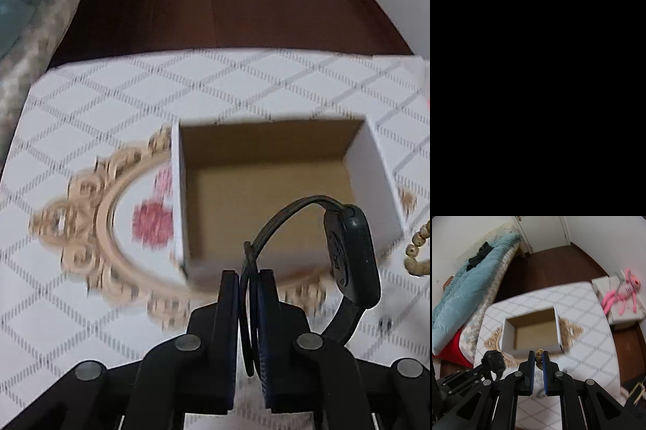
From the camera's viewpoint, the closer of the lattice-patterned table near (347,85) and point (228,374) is point (228,374).
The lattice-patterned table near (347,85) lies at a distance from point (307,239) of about 23 cm.
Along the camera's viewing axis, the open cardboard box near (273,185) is 31 cm out.
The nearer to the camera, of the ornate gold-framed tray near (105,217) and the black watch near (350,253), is the black watch.
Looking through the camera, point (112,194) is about 31 cm away.
